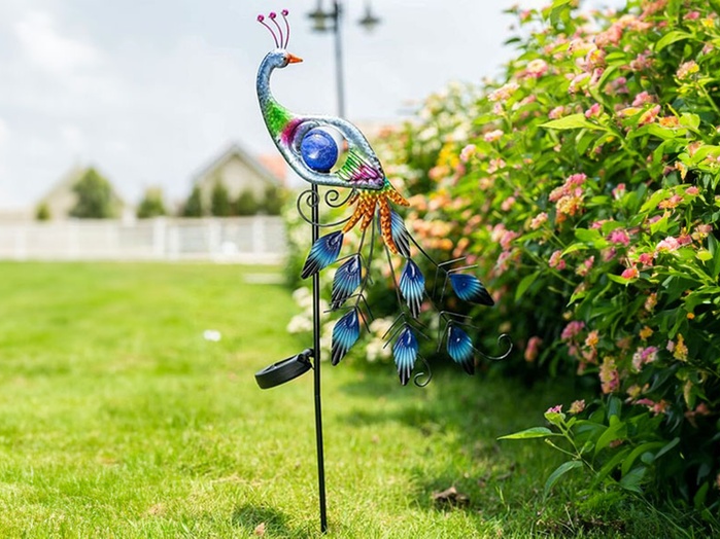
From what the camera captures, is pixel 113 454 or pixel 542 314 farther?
pixel 542 314

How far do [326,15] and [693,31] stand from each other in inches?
395

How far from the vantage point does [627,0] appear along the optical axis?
3364 millimetres

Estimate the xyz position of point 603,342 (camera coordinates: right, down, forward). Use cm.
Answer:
(86, 26, 301)

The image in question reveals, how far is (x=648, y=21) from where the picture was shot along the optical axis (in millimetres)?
3159

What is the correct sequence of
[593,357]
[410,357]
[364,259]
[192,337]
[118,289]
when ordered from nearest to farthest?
[410,357] < [593,357] < [364,259] < [192,337] < [118,289]

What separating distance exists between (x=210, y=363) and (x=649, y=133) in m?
4.81

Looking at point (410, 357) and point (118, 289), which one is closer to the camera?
point (410, 357)

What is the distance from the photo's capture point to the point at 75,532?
263cm

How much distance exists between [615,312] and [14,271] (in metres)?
14.7

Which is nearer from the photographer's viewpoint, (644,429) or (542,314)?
(644,429)

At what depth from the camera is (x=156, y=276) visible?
15075 mm

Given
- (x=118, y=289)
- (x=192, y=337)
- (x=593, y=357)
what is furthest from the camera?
(x=118, y=289)

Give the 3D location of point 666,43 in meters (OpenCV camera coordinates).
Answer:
(1.02, -0.75, 2.81)

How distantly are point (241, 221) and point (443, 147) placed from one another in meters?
18.5

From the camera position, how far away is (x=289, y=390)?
5682 millimetres

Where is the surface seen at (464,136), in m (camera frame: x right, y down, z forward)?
(0.72, -0.92, 5.85)

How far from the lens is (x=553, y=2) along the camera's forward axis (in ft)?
9.72

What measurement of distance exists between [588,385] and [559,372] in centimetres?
95

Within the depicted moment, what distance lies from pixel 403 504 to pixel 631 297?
110cm

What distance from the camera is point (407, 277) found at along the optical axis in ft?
8.44

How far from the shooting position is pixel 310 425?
4.46m

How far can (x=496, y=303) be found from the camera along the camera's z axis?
15.2ft
